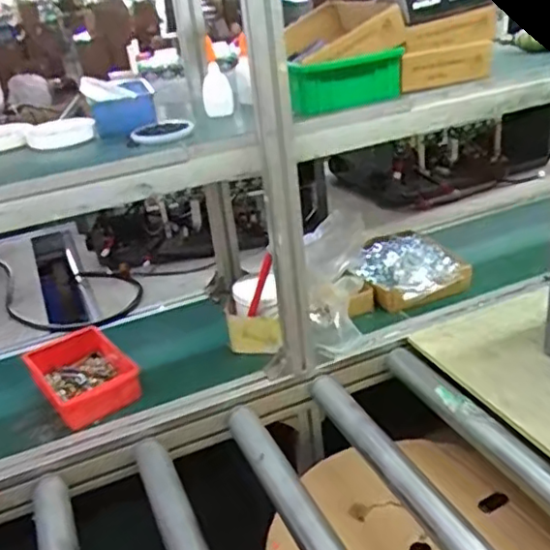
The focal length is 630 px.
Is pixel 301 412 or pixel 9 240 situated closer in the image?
pixel 301 412

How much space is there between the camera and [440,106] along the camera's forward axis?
0.961 meters

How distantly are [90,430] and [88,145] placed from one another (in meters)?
0.434

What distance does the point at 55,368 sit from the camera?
1.106 metres

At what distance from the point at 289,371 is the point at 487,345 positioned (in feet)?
1.085

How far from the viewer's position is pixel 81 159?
0.943 m

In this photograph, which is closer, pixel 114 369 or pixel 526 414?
pixel 526 414

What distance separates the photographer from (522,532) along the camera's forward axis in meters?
0.887

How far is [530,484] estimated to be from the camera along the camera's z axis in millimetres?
824

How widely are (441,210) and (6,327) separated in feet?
3.364

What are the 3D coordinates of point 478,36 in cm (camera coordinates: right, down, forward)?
(31.2, -36.5, 96.7)

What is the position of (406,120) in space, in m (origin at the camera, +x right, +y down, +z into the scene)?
(0.196, -0.231, 0.944)

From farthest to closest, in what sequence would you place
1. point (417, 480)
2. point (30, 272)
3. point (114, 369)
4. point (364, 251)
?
point (30, 272) → point (364, 251) → point (114, 369) → point (417, 480)

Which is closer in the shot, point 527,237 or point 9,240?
point 527,237

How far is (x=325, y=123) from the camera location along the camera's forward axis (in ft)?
2.915

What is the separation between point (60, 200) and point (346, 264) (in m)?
0.537

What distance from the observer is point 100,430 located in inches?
38.11

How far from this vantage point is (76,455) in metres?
0.939

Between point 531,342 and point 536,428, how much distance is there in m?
0.202

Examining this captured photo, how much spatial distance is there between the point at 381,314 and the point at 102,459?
549 millimetres

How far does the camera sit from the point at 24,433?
1000mm

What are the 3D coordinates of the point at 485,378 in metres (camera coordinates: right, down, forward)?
(0.323, 0.158, 0.961)

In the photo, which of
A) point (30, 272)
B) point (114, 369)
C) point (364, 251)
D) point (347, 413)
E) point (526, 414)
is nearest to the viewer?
point (526, 414)
